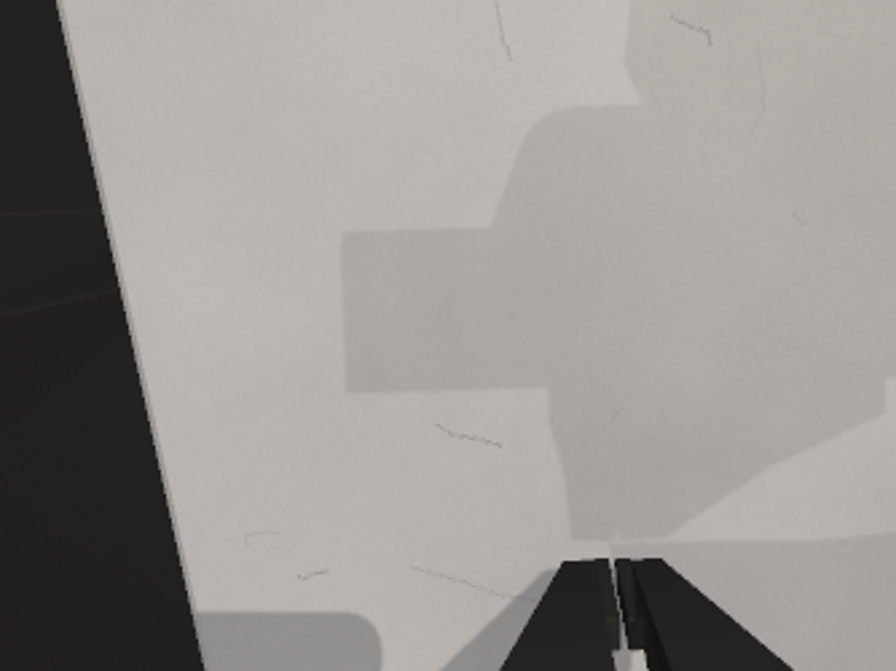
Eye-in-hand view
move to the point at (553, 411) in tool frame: left by 0.01 m; up by 0.02 m; forward by 0.01 m
